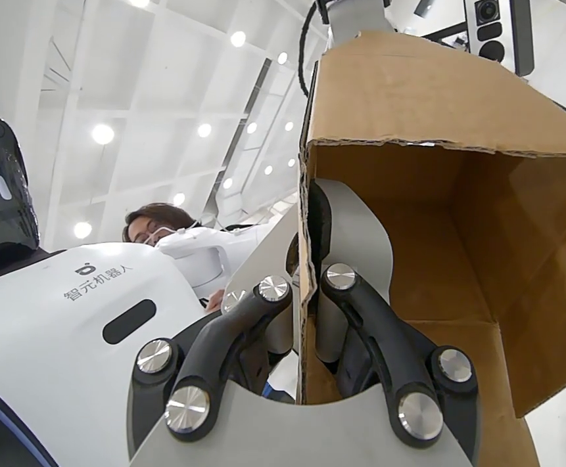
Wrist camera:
whats closer to the camera point (81, 22) or point (270, 2)
=> point (81, 22)
point (20, 116) vs point (177, 180), which is further away
=> point (177, 180)
Say which is nearer to the lens: point (122, 355) or point (68, 167).
=> point (122, 355)
Please tell me the depth of point (47, 312) as seen from the camera.
=> about 0.34m
Work out how far point (81, 22) is from point (177, 180).
=> about 2.26m
